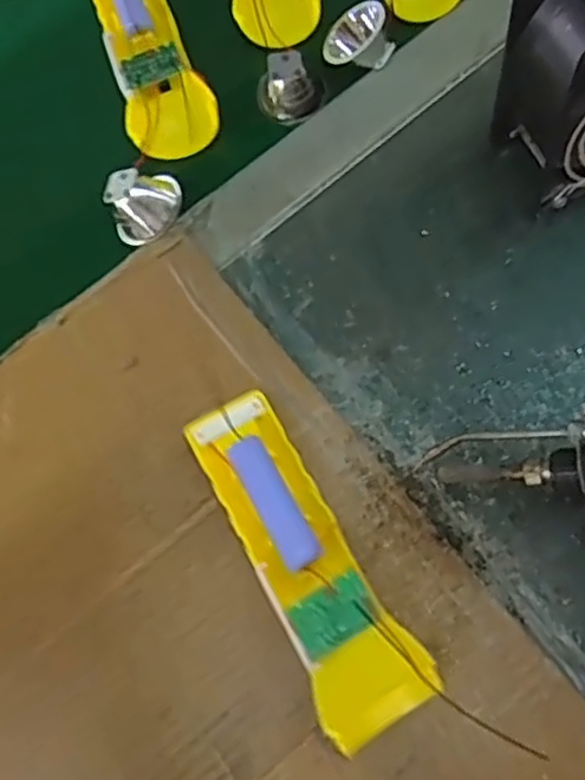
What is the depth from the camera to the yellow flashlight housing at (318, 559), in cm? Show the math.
Edge pixels: (197, 417), (395, 724)
Real size across the line of sight ≈ 16.9 cm
Apparent size = sqrt((395 - 197)^2 + (724 - 417)^2) = 365 px
Focal length ≈ 750 px
Distance from the camera = focal length * real size / apparent size = 750 * 16.9 / 365 = 34.7 cm
